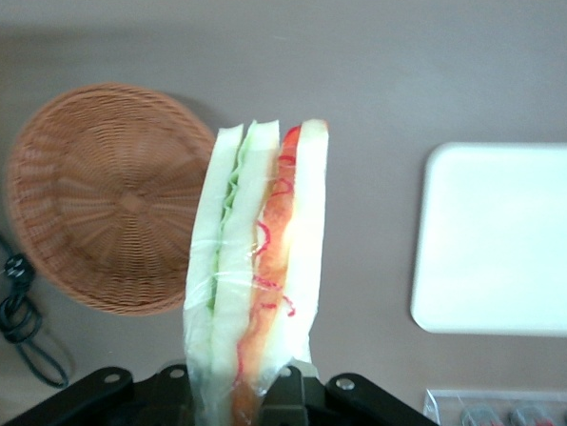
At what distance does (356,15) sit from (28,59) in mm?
418

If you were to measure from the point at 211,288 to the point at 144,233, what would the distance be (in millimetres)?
424

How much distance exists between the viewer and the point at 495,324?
537 mm

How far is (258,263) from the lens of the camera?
0.121 metres

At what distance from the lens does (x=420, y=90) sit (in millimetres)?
471

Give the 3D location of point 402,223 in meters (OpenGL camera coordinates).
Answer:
(0.164, -0.015, -0.511)

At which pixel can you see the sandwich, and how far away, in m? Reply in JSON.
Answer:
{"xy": [256, 274], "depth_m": 0.119}

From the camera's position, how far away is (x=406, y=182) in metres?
0.498

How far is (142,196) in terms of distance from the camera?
0.495m

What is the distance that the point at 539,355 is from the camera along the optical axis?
553mm

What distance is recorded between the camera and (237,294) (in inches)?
4.58

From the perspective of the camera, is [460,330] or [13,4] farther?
[460,330]

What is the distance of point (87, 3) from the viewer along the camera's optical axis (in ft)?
1.492

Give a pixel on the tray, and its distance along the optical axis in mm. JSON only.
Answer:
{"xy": [498, 236], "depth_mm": 508}

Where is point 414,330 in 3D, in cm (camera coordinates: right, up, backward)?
(19.5, -17.5, -54.7)

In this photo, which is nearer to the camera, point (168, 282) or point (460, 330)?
point (168, 282)

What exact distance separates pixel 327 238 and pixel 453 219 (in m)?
0.172

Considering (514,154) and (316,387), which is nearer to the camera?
(316,387)

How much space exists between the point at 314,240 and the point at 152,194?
410mm
